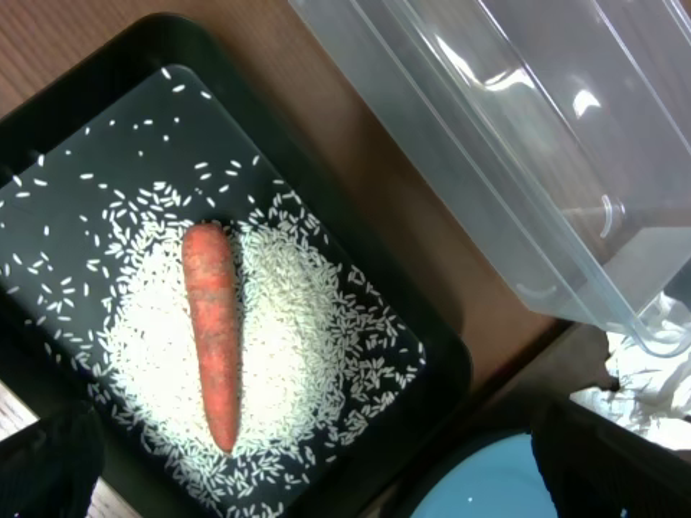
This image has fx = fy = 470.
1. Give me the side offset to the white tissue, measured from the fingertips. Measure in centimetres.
25.6 cm to the right to line up with the white tissue.
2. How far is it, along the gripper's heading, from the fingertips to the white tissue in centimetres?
It's 18.9 cm.
